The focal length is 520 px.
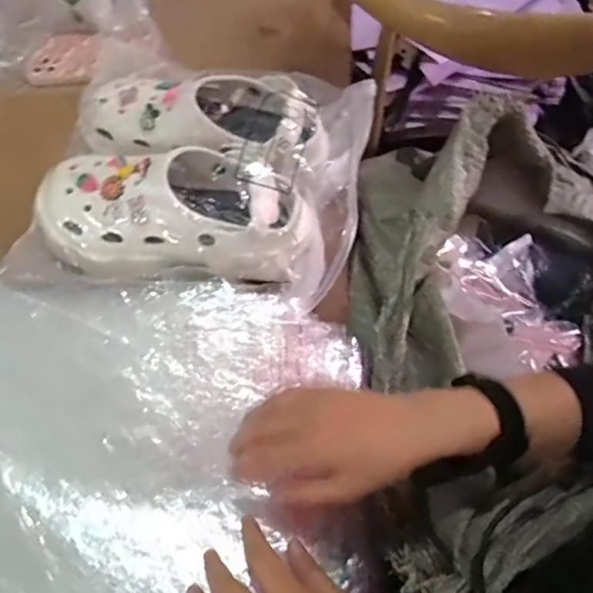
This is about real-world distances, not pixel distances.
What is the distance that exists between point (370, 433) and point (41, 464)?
10.48 inches

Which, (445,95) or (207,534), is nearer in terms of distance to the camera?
(207,534)

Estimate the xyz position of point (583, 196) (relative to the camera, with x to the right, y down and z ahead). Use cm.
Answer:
(40.6, -14.1, 73.8)

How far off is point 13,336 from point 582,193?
0.733 metres

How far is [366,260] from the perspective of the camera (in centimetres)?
66.7

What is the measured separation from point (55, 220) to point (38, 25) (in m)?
0.333

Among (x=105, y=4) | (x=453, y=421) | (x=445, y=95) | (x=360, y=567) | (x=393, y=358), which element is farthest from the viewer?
(x=445, y=95)

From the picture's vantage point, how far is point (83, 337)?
0.453 m

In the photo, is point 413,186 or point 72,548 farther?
point 413,186

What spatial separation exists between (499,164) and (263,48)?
1.192ft

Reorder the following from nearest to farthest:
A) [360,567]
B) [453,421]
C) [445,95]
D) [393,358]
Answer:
[453,421] → [360,567] → [393,358] → [445,95]

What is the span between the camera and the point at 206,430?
43.4 cm

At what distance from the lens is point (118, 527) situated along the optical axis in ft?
1.328

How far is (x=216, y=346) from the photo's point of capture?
1.494 ft

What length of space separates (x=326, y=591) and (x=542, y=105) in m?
0.754

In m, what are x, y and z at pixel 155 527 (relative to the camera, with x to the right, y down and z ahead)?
(-0.110, 0.181, 0.407)

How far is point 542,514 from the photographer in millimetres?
414

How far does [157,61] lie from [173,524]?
1.702 feet

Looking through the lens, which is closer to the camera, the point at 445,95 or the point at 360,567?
the point at 360,567

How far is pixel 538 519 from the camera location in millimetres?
413

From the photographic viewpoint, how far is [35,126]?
627mm

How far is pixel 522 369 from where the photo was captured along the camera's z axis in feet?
1.848

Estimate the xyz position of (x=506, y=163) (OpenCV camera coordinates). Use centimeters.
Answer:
(29.4, -18.6, 73.1)
